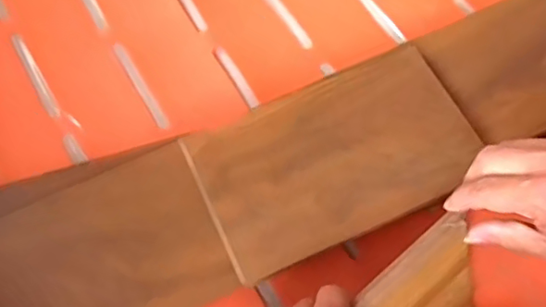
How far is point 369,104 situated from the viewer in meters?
0.564

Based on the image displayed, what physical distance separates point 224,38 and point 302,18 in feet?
0.333

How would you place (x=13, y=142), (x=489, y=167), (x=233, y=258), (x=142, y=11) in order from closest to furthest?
1. (x=489, y=167)
2. (x=233, y=258)
3. (x=13, y=142)
4. (x=142, y=11)

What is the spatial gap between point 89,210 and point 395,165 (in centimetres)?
28.4

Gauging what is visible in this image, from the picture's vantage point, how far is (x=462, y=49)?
602 mm

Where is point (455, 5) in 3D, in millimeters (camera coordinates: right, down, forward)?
(232, -189, 737)

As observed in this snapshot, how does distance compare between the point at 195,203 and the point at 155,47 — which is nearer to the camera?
the point at 195,203

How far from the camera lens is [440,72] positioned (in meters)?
0.592

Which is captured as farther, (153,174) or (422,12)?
(422,12)

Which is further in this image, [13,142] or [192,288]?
[13,142]

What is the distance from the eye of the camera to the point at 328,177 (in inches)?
21.05

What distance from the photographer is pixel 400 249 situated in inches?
23.40

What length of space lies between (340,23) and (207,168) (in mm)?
287

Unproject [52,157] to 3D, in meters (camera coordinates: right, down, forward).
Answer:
(-0.245, 0.005, 0.644)

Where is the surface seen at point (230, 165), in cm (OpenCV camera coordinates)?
(-4.0, 1.1, 54.4)

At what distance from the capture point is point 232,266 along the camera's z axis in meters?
0.516

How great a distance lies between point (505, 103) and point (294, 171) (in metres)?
0.225

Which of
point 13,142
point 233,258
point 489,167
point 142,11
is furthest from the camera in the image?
point 142,11

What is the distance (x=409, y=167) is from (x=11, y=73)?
489 mm

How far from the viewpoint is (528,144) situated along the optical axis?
1.328ft

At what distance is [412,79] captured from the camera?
0.573 metres

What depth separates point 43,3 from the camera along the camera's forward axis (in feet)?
2.475

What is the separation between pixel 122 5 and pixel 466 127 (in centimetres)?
44.9
